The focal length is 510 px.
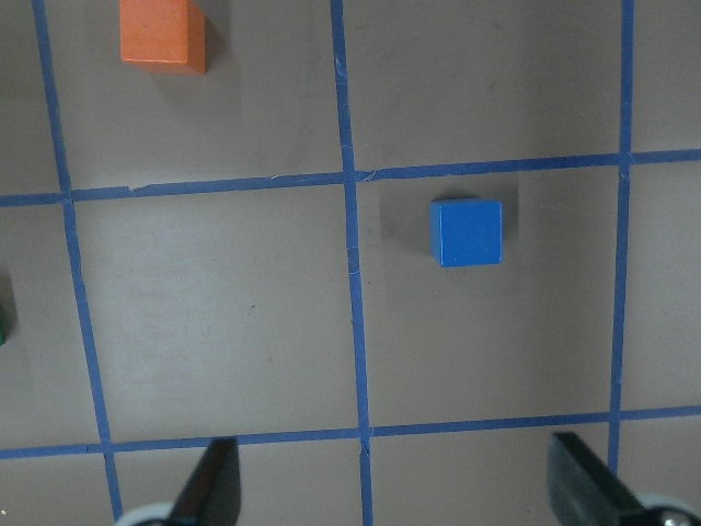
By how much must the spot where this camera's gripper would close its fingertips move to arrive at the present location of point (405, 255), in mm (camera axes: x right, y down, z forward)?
(35, -64, 290)

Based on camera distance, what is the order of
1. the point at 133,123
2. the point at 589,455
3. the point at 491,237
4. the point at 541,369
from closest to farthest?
the point at 589,455, the point at 491,237, the point at 133,123, the point at 541,369

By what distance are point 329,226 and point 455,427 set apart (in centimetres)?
22.4

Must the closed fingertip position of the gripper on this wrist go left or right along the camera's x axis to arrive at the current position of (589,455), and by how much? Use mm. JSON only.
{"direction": "right", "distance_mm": 48}

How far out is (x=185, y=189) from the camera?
43.9 centimetres

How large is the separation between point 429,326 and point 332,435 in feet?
0.459

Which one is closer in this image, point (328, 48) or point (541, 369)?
point (328, 48)

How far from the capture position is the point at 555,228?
17.54 inches

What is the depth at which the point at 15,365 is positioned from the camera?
0.468 metres

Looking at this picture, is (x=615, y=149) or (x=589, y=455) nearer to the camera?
(x=589, y=455)

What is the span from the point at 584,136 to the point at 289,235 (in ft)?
0.869

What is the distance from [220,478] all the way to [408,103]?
362 millimetres

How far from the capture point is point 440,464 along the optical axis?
48.7 centimetres

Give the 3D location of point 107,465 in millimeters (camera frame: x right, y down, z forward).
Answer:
(-235, 194, 487)

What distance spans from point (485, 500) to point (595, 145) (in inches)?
13.57

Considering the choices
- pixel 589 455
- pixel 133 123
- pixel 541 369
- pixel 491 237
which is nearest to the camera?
pixel 589 455

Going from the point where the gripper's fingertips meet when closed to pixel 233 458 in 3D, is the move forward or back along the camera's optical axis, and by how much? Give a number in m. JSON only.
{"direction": "back", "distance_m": 0.021}

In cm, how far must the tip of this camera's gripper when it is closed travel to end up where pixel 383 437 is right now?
34.0

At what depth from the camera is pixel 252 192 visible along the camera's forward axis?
439 mm

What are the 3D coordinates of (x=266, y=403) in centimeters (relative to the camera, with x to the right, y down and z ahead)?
(-8.0, 13.1, 47.6)

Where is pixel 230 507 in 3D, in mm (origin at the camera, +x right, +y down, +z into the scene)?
(-33, 65, 136)

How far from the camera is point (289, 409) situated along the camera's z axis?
477 millimetres

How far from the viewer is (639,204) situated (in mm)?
442

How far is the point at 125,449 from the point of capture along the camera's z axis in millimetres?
484

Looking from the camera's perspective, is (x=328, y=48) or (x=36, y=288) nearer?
(x=328, y=48)

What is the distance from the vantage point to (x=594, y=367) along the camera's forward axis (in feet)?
1.539

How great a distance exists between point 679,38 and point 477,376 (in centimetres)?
33.3
